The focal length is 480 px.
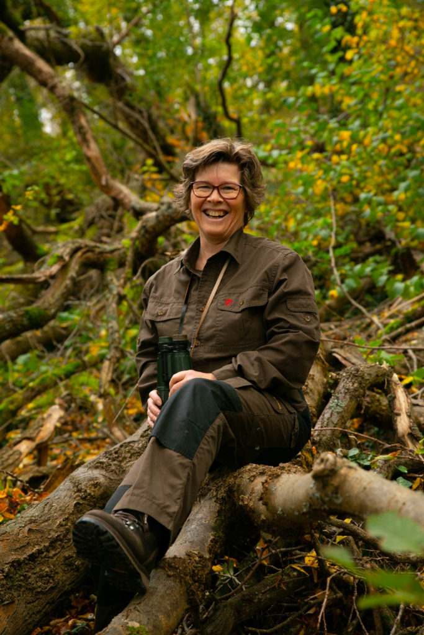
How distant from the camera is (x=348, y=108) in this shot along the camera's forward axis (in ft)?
18.5

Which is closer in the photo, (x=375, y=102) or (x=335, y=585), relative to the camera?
(x=335, y=585)

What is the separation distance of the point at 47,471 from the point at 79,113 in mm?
4996

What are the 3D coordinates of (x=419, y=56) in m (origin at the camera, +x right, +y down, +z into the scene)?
(2.46, -3.10, 5.72)

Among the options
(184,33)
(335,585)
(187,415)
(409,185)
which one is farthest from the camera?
(184,33)

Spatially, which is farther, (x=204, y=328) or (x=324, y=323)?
(x=324, y=323)

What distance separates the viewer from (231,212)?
2682mm

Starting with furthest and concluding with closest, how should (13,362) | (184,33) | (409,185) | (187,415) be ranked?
(184,33) > (13,362) > (409,185) > (187,415)

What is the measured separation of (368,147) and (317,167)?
0.62m

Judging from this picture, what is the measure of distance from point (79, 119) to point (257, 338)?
18.4 feet

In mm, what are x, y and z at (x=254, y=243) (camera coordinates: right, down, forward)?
(234, -405, 2637)

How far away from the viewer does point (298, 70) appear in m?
9.98

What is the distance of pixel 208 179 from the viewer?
105 inches

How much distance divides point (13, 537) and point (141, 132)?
8841 mm

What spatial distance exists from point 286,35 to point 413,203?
19.2 feet

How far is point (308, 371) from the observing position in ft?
7.45

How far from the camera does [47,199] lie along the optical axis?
11.2m

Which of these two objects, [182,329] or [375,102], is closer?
[182,329]

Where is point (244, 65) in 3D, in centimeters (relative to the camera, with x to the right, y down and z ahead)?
(72, -559, 1071)

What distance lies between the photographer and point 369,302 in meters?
5.84

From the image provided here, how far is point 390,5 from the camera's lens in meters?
5.77

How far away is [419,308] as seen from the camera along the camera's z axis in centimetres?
442

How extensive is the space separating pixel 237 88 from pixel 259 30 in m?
1.64
